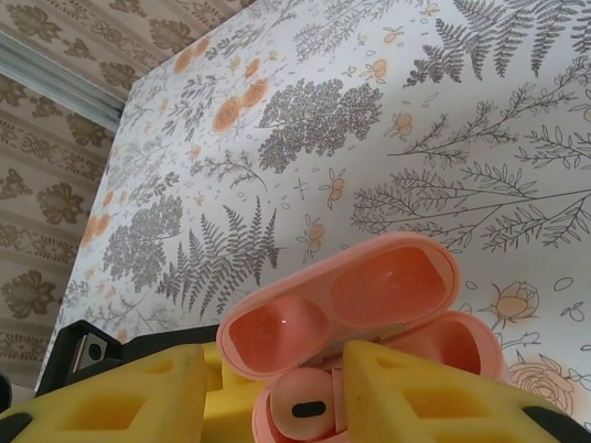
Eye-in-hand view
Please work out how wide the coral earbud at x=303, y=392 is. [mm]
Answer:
14mm
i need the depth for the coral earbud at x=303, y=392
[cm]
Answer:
9.8cm
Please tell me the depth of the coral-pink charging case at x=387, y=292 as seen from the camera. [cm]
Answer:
9.9cm
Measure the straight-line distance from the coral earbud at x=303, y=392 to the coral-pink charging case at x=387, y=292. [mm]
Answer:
30mm
